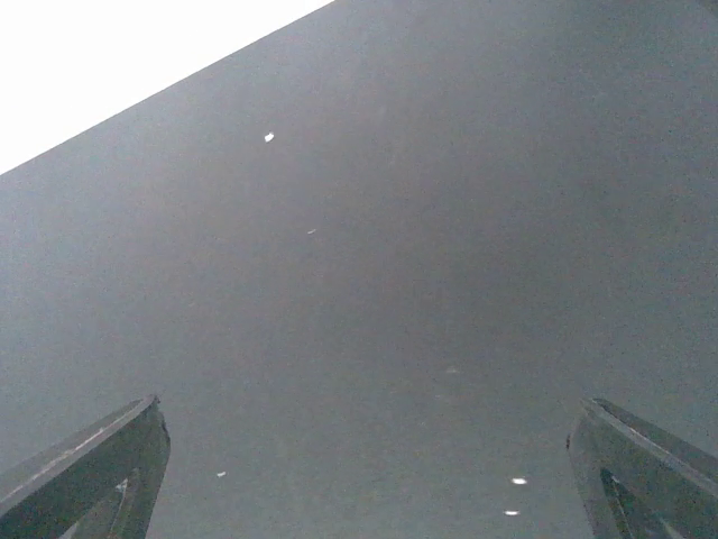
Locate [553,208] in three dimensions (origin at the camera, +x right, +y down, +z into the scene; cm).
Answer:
(11.7, -3.7, 25.6)

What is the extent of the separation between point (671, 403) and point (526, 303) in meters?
0.078

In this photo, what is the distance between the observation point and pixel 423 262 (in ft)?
0.885

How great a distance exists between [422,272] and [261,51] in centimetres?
30.1

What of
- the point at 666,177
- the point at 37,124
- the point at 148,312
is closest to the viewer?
the point at 666,177

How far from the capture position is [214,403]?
276 millimetres

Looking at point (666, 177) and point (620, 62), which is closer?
point (666, 177)

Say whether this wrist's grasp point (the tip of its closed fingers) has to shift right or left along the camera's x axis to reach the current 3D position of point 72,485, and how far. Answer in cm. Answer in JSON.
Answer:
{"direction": "left", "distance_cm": 4.6}

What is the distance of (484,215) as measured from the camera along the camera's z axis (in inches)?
10.62

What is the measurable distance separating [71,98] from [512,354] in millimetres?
485

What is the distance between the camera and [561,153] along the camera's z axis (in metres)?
0.270

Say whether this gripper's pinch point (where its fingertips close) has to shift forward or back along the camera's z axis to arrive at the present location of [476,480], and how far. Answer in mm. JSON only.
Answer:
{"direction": "forward", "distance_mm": 114}

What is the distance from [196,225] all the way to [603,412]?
0.328 m

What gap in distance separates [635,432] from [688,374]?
0.166m

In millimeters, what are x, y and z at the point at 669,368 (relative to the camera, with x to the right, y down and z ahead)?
(147, 46, 203)

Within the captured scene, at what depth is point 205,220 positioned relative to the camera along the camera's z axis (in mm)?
351

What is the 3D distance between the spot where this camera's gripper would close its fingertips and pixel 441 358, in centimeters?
15.3

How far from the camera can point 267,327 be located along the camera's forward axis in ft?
0.943

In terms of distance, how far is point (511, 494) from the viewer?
202mm

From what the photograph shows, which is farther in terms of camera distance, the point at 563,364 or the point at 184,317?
the point at 184,317

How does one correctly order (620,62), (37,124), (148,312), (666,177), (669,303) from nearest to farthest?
(669,303) → (666,177) → (620,62) → (148,312) → (37,124)

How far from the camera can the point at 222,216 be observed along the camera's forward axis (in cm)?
34.7

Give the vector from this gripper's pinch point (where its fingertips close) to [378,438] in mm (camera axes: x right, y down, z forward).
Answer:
(10, 56, 138)

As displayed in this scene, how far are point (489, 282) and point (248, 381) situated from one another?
0.520 feet

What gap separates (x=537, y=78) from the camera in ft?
0.989

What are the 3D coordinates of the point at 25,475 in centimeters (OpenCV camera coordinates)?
(-4.7, 2.9, 6.2)
